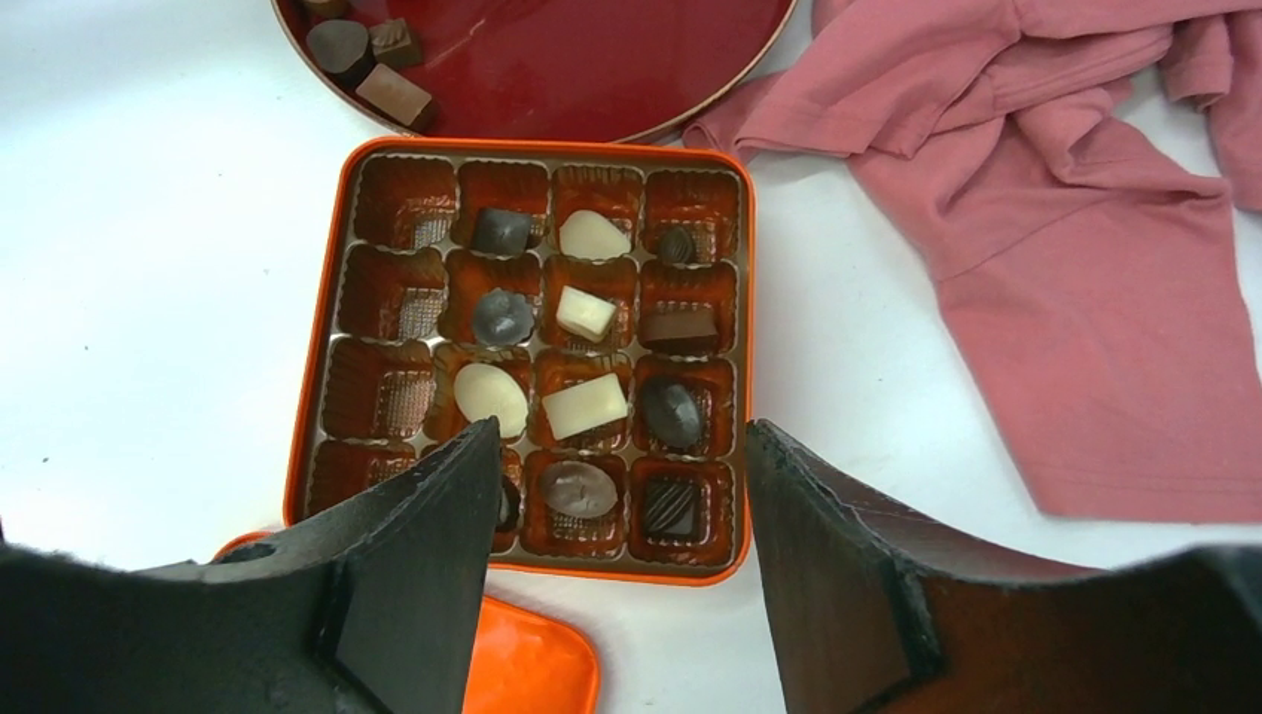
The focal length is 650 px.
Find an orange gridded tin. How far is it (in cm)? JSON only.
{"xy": [405, 281], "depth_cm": 31.4}
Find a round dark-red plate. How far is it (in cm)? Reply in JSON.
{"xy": [576, 70], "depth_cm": 35.2}
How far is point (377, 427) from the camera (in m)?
0.302
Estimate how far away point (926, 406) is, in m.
0.316
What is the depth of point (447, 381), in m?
0.287
